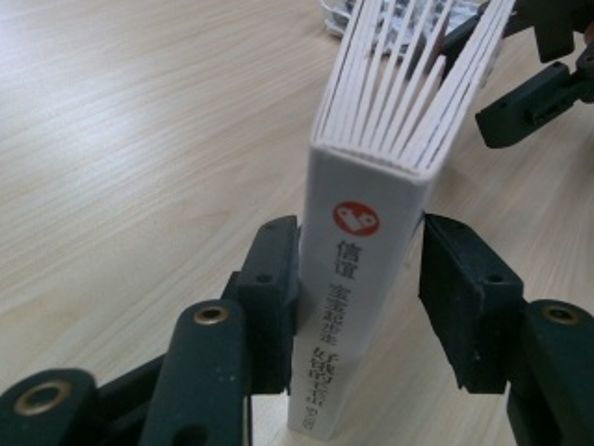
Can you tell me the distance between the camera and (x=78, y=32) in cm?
32.4

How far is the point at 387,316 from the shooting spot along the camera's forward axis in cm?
17.7

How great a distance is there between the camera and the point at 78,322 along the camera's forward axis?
167 mm

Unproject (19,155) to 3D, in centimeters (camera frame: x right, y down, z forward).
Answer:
(-15.2, -3.7, 22.8)

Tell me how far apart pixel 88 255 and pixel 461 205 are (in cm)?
19.5

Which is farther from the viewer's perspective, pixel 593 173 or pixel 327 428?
pixel 593 173

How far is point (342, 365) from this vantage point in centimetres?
8.8

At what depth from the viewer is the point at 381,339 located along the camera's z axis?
0.170 m

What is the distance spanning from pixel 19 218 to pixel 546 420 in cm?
22.4

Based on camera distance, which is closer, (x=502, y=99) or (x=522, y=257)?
(x=502, y=99)

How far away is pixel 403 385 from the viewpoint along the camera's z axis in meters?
0.157

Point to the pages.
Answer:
[411,82]

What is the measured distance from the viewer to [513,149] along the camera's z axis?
266 millimetres

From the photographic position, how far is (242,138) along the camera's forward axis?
25.2 cm

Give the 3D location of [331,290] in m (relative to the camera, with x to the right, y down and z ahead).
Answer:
(0.006, 0.012, 0.073)

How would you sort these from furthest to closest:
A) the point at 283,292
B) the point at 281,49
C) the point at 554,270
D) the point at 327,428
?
the point at 281,49 → the point at 554,270 → the point at 327,428 → the point at 283,292

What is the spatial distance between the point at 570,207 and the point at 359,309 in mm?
222

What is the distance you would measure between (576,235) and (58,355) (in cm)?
25.9
